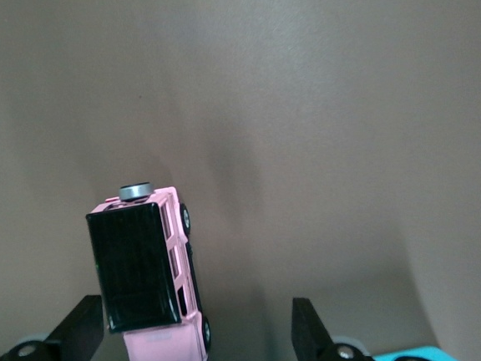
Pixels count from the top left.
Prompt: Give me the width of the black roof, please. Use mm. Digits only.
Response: 35

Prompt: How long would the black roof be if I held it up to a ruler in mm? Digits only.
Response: 60

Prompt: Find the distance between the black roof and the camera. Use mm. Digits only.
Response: 156

